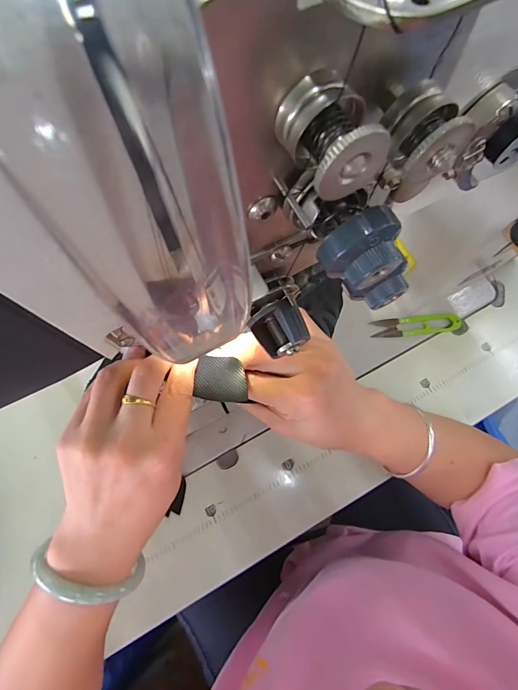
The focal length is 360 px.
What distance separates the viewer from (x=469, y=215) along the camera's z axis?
30.7cm

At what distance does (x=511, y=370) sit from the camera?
1.503ft

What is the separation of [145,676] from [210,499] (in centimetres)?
50.8

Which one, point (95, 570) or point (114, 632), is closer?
point (95, 570)

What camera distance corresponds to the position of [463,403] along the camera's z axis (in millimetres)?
440

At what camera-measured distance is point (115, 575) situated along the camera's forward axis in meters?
0.222

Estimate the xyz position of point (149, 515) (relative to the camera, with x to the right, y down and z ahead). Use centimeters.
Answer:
(-6.5, 10.1, 21.7)

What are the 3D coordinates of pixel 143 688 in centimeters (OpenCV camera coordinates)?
(-19.0, 56.8, 61.1)

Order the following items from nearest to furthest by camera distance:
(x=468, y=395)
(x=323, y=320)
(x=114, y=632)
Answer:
(x=323, y=320)
(x=114, y=632)
(x=468, y=395)

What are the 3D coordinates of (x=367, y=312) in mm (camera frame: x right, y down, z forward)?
(144, -44, 468)

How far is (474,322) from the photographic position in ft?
1.544

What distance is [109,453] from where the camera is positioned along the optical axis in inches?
7.73

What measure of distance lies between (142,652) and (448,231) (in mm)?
903

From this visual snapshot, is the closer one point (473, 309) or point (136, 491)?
point (136, 491)

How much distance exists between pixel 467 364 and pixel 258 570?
1.291 feet

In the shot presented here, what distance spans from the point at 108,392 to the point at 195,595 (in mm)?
281

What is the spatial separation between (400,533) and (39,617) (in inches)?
14.87

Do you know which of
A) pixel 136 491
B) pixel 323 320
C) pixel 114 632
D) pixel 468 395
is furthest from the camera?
pixel 468 395

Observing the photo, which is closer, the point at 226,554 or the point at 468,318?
the point at 226,554

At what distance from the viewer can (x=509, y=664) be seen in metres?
0.196

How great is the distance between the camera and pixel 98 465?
0.647 ft

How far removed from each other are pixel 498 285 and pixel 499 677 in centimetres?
44.2

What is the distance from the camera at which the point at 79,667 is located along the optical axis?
0.769 ft
